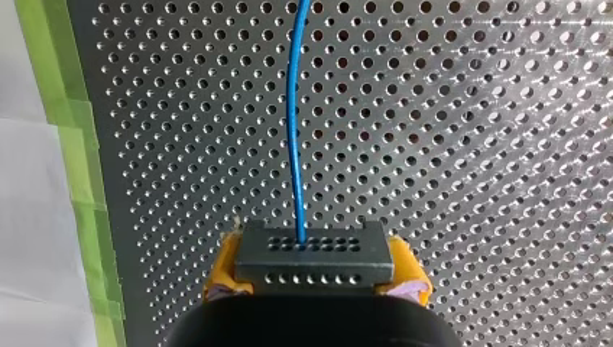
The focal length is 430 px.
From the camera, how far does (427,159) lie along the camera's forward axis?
1.200ft

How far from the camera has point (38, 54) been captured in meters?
0.393

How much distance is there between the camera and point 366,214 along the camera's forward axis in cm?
39.8

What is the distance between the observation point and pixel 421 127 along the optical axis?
1.168 feet

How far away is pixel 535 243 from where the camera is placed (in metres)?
0.381

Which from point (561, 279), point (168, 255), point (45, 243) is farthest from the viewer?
point (45, 243)

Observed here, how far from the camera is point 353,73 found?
35.0cm

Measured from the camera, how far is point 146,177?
1.399 feet

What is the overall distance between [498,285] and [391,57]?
230 millimetres

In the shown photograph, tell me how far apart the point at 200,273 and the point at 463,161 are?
0.943 ft

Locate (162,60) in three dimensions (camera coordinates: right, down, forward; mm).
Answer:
(-124, -107, 372)

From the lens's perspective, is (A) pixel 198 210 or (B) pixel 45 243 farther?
(B) pixel 45 243

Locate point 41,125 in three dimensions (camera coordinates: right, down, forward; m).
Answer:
(-0.259, -0.059, 0.424)

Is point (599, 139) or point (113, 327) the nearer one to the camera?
point (599, 139)

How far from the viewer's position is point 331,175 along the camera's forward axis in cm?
38.8

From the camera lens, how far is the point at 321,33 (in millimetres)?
343

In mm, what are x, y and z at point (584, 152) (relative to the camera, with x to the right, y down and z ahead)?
(215, -26, 340)

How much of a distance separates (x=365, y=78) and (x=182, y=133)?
172mm

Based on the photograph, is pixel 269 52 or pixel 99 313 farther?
pixel 99 313

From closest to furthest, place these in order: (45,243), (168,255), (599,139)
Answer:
1. (599,139)
2. (168,255)
3. (45,243)

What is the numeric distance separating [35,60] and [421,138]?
35.1cm

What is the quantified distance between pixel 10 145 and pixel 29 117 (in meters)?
0.045

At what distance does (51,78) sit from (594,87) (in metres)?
0.453
